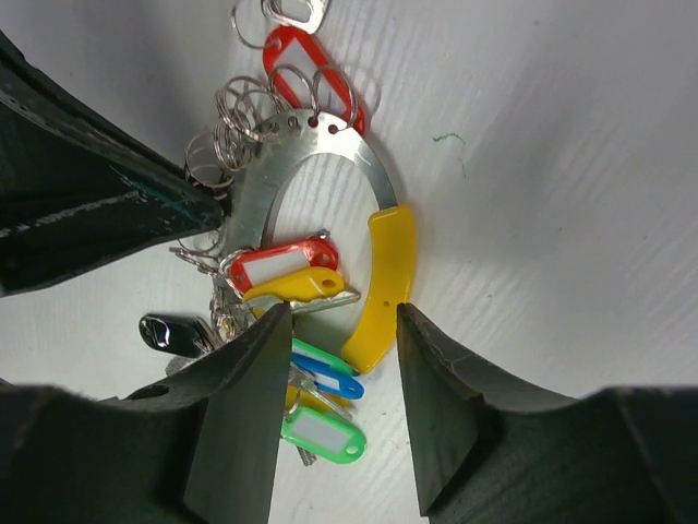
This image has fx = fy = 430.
Question: Suppose scene points in front of the lens get negative z values. Which object's z is the minimum of the two, the red tag @ (285,33) or the green tag @ (328,436)?
Answer: the green tag

Question: If your eyes travel down the frame, which of the green tag @ (328,436) or the red tag @ (285,33) is the final one they meet?
Answer: the green tag

Question: After turning the printed photo 180 degrees, which side of the yellow handle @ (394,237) is the red tag @ (285,33) on, left or right?
Answer: right

Question: To give the red tag @ (285,33) more sideways clearance from the yellow handle, which way should the red tag @ (285,33) be slid in the image, left or right?
Answer: left

